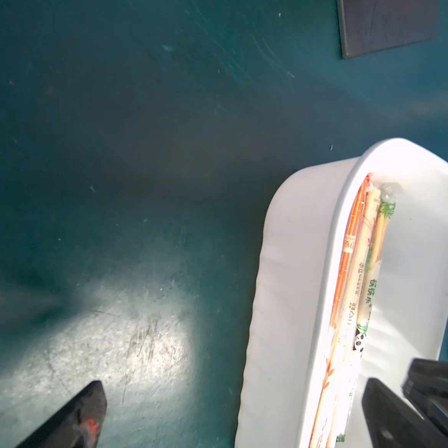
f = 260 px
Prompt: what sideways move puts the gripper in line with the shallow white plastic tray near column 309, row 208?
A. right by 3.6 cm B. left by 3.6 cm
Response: A

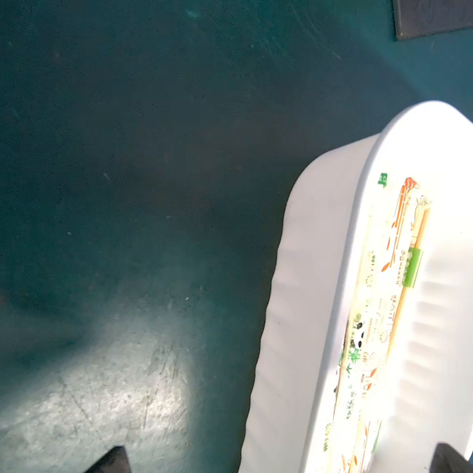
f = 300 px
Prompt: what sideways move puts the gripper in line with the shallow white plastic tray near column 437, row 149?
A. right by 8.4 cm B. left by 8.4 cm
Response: A

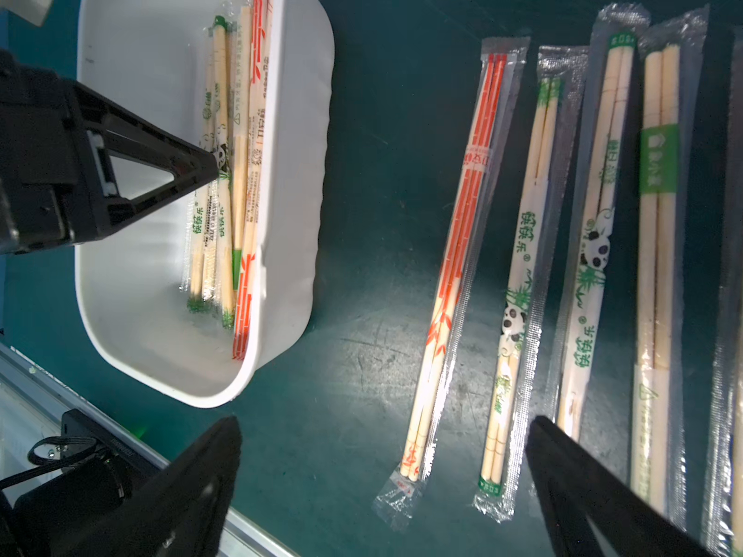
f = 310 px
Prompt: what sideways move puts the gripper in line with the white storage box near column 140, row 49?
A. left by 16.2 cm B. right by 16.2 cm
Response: A

